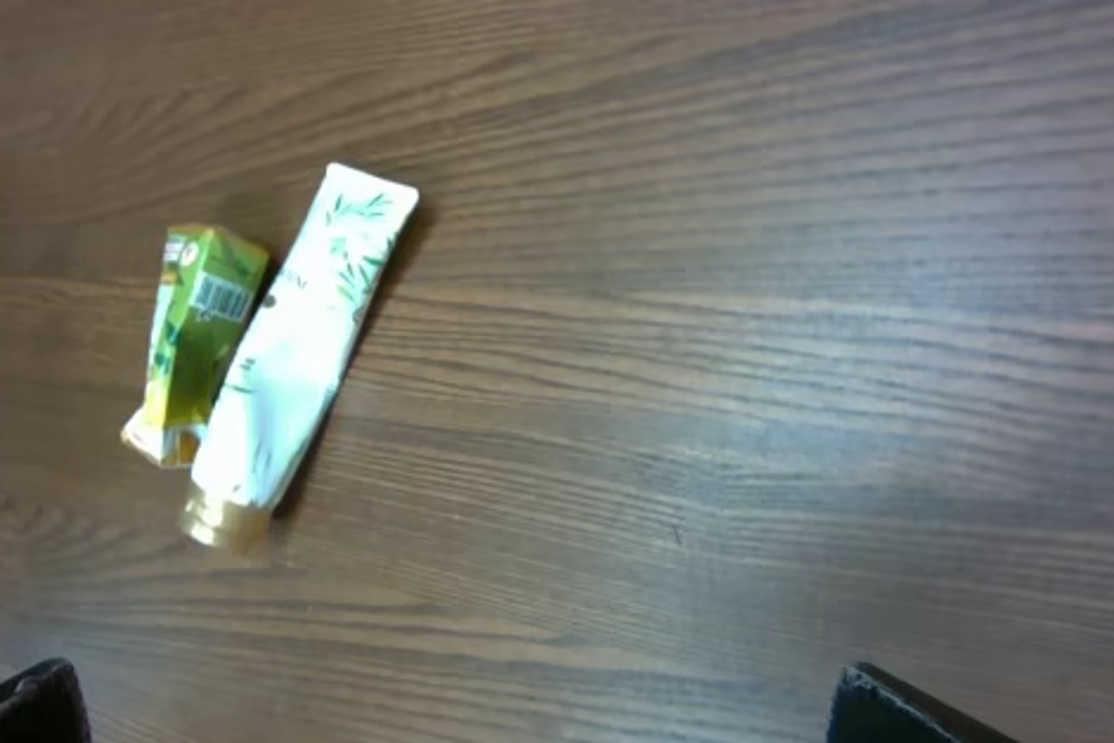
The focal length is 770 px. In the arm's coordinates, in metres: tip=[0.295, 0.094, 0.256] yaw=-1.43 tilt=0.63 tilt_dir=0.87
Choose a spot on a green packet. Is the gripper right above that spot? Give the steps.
Green packet: at (214, 261)
Spot straight below the gripper: (721, 518)
Gap right in the image ≈ -0.257 m
Gap up in the image ≈ 0.128 m
Image right, in the arm's axes = (cos(yaw), sin(yaw)) = (cos(-1.43), sin(-1.43)) = (0.140, -0.990)
Image up, in the arm's axes = (-sin(yaw), cos(yaw)) = (0.990, 0.140)
Move = gap right × image right + gap up × image up = -0.257 × (0.140, -0.990) + 0.128 × (0.990, 0.140) = (0.091, 0.272) m
Target = tip + move = (0.295, 0.094) + (0.091, 0.272) = (0.386, 0.366) m
Length of the move = √(0.091² + 0.272²) = 0.287 m
Lined up (within 0.02 m)? 0.287 ≥ 0.02, so no
